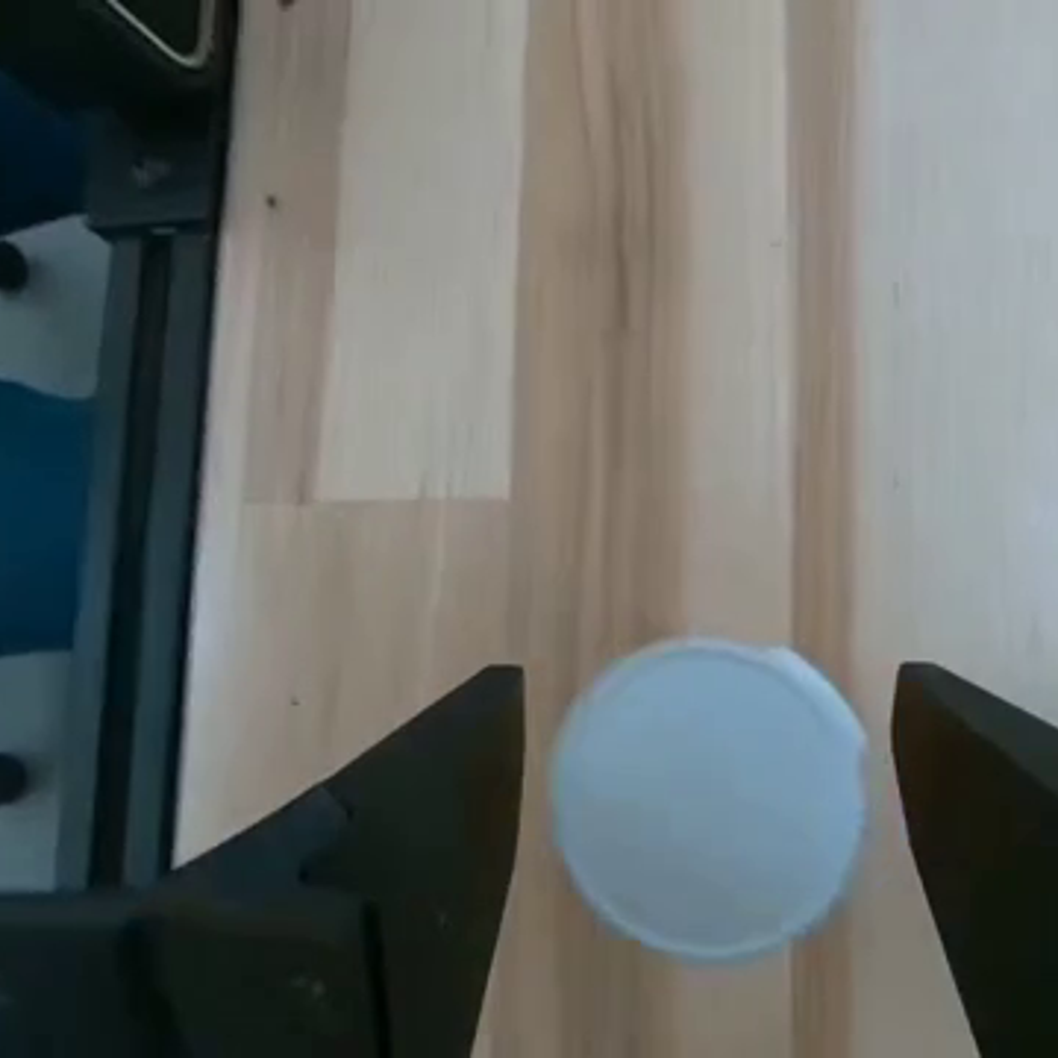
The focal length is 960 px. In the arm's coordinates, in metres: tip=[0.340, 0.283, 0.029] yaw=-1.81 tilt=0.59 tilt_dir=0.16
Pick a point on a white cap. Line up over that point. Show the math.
White cap: pixel (706, 750)
Spot straight below the gripper: (691, 696)
Error right in the image ≈ 0.005 m
Error up in the image ≈ -0.006 m
Image right, in the arm's axes = (cos(yaw), sin(yaw)) = (cos(-1.81), sin(-1.81)) = (-0.237, -0.972)
Image up, in the arm's axes = (-sin(yaw), cos(yaw)) = (0.972, -0.237)
Move = error right * image right + error up * image up = 0.005 * (-0.237, -0.972) + (-0.006) * (0.972, -0.237) = (-0.007, -0.003) m
Target = tip + move = (0.340, 0.283) + (-0.007, -0.003) = (0.333, 0.280) m
Length of the move = sqrt((-0.007)^2 + (-0.003)^2) = 0.008 m
Lined up already (within 0.02 m)? 0.008 < 0.02, so yes
